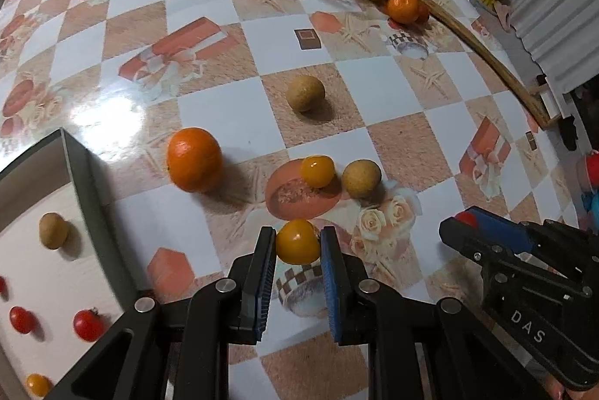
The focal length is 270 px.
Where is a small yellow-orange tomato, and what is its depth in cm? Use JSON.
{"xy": [298, 241], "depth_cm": 11.5}
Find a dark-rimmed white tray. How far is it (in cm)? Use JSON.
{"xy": [92, 199], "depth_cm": 13.7}
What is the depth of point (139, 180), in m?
0.160
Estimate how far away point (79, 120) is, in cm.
16.0
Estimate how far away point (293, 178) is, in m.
0.181
